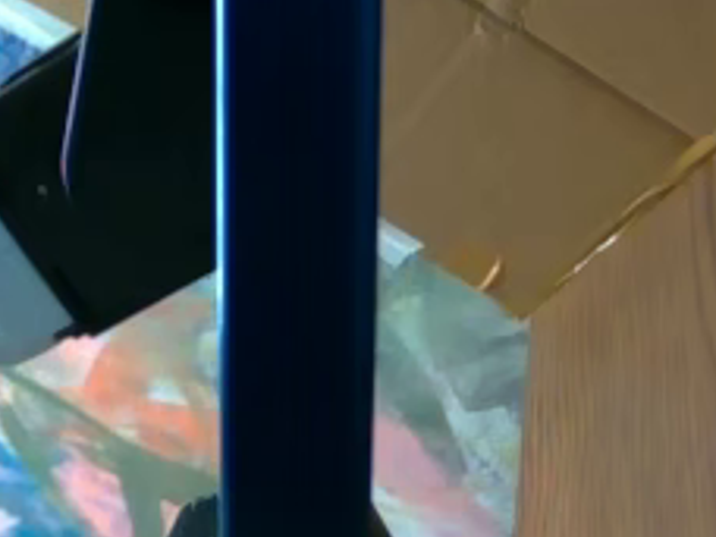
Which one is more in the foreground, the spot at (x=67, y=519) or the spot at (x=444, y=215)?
the spot at (x=444, y=215)

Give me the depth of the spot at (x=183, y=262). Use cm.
22.2cm

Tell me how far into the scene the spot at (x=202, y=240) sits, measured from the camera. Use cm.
22.2cm

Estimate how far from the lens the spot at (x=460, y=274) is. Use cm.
84.6cm

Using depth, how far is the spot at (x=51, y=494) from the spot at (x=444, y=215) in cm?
68.8cm

